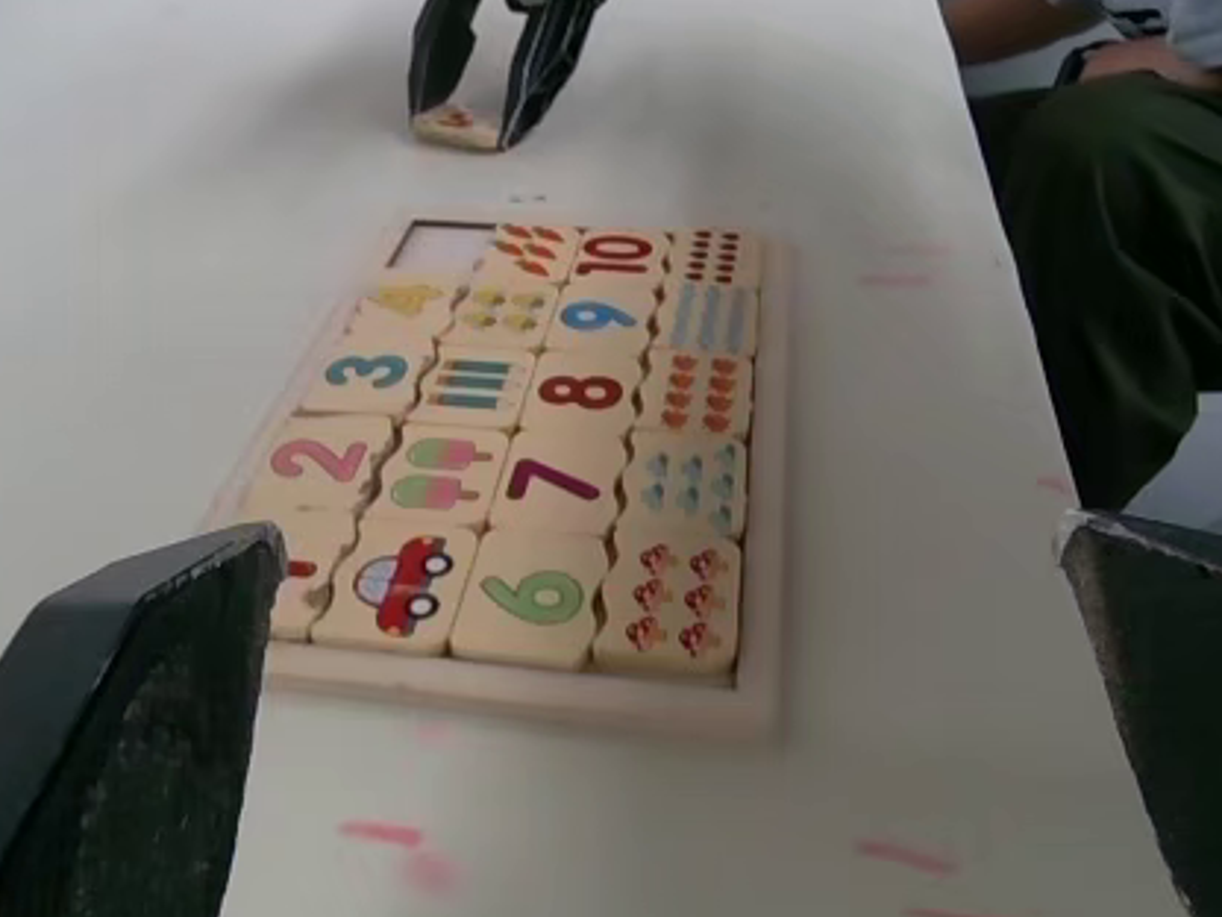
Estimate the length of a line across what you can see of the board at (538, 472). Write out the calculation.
Real span ≈ 12.7 cm
Edges: (246, 453), (782, 488)
Span in pixels = √((782 - 246)² + (488 - 453)²) = 537 px
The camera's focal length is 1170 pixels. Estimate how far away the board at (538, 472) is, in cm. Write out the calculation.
Distance from the camera = focal length · real span / span in pixels = 1170 · 12.7 / 537 = 27.7 cm
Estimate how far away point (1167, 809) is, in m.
0.085
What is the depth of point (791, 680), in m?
0.226
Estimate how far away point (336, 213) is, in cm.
38.9
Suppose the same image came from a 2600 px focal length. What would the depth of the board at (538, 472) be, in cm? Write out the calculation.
Distance from the camera = focal length · real span / span in pixels = 2600 · 12.7 / 537 = 61.5 cm
